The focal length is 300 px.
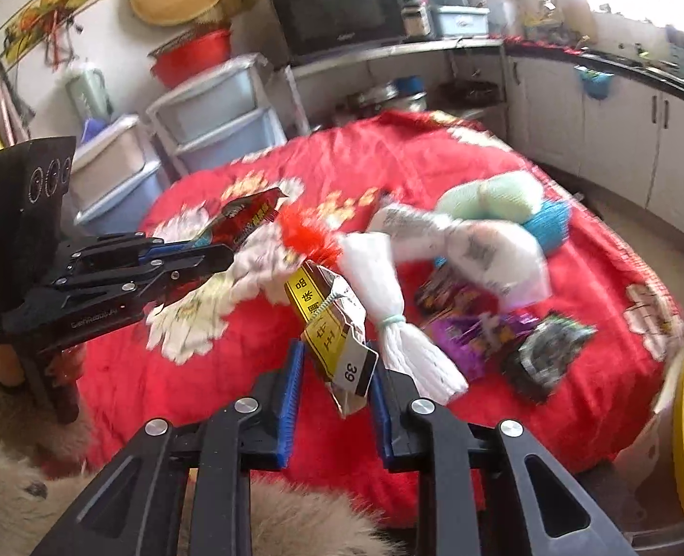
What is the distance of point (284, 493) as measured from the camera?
0.155 meters

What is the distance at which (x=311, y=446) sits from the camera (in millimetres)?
186

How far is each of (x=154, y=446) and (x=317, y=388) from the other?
173mm

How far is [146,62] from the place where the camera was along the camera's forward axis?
706 millimetres

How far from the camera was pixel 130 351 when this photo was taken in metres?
0.305

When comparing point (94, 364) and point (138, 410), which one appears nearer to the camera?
point (138, 410)

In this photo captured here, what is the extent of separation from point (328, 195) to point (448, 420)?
0.410 m

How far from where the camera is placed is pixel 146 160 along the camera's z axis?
72.1cm

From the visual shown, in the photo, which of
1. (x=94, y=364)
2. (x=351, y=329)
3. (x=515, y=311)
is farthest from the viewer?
(x=94, y=364)

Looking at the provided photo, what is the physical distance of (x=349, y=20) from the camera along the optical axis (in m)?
0.643

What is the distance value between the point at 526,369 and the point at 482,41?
149.9cm

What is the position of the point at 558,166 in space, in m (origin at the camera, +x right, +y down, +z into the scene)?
(1.157, -0.588, 1.195)

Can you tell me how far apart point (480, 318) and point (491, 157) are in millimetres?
338

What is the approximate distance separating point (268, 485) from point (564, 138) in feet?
5.570

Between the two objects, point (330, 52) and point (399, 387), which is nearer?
point (399, 387)

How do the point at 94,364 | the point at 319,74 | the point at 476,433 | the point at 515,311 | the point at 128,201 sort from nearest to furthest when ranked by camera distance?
1. the point at 476,433
2. the point at 515,311
3. the point at 94,364
4. the point at 128,201
5. the point at 319,74

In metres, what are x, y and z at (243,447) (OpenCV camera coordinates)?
(-0.025, 0.044, 0.064)

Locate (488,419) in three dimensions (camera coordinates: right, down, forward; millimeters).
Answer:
(100, 96, 167)

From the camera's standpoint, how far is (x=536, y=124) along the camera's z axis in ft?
3.826

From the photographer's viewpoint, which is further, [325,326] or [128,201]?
[128,201]

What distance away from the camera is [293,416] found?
0.268 ft

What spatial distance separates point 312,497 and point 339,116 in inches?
47.66

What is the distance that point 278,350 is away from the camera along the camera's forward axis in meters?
0.260
